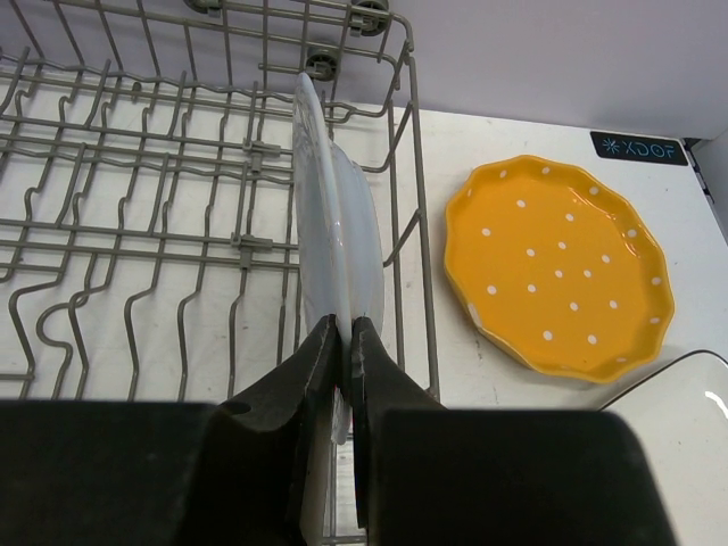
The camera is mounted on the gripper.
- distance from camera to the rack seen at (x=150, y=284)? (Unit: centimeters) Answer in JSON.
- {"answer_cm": 29.8}
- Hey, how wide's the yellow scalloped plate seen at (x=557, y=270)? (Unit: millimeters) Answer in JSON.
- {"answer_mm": 192}
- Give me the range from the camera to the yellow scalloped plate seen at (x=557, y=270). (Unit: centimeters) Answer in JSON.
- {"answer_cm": 36.0}
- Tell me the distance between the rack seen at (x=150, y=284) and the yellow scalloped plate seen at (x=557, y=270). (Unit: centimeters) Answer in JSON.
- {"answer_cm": 30.7}
